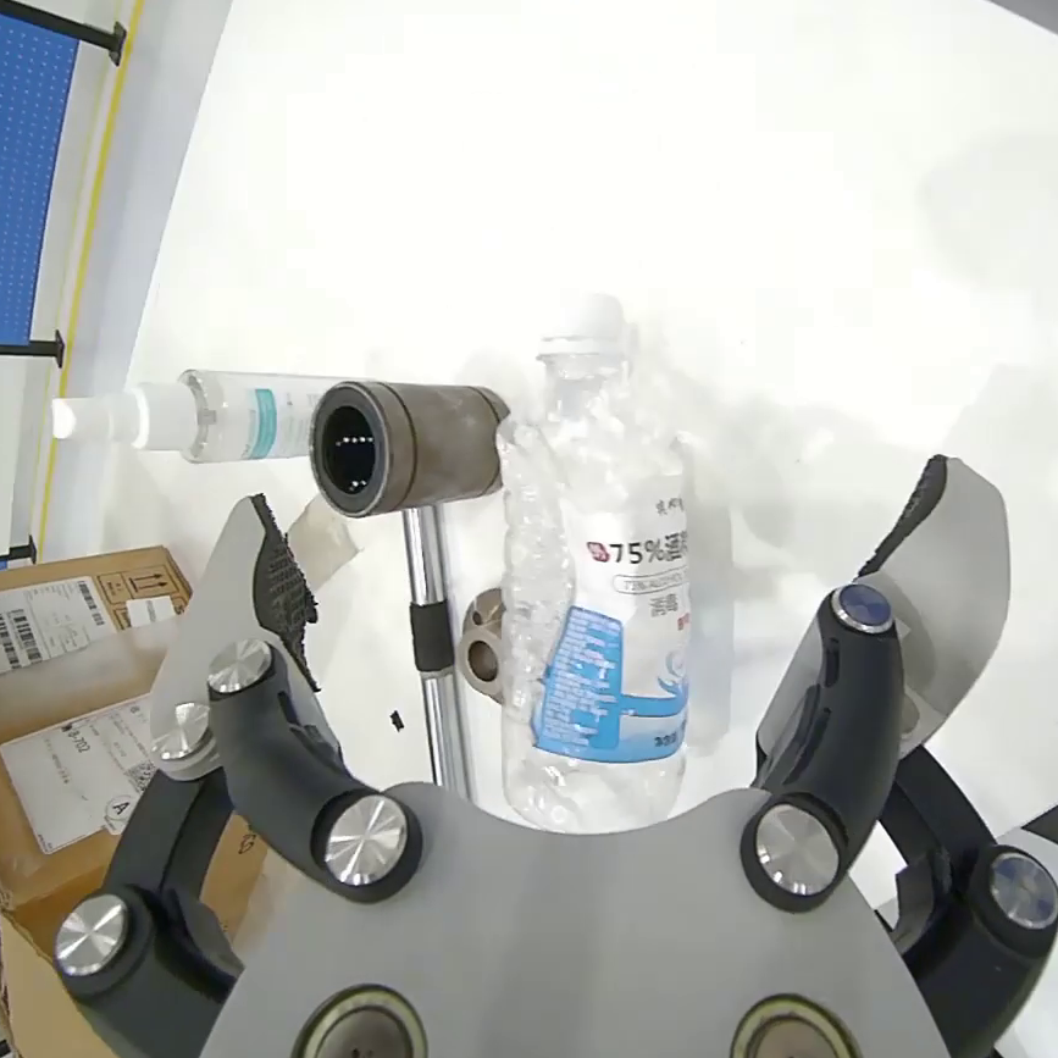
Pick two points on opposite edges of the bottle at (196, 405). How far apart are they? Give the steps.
Actual span ≈ 3.6 cm
Opposite edges: (196, 370), (196, 461)
Span in the image = 461 − 370 = 91 px
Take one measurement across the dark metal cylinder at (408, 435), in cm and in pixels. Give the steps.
Actual span ≈ 4.6 cm
Opposite edges: (408, 385), (408, 507)
Span in the image = 507 − 385 = 122 px
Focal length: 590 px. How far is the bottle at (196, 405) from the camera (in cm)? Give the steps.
Depth = focal length × actual span ÷ span in the image = 590 × 3.6 ÷ 91 = 23.3 cm
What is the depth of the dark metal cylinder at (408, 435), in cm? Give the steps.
Depth = focal length × actual span ÷ span in the image = 590 × 4.6 ÷ 122 = 22.2 cm
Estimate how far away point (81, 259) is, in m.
2.45
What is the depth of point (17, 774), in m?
0.31
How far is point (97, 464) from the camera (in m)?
2.54
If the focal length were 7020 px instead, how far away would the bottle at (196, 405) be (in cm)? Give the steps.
Depth = focal length × actual span ÷ span in the image = 7020 × 3.6 ÷ 91 = 277.7 cm
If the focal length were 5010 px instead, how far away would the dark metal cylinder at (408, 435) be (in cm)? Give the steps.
Depth = focal length × actual span ÷ span in the image = 5010 × 4.6 ÷ 122 = 188.9 cm
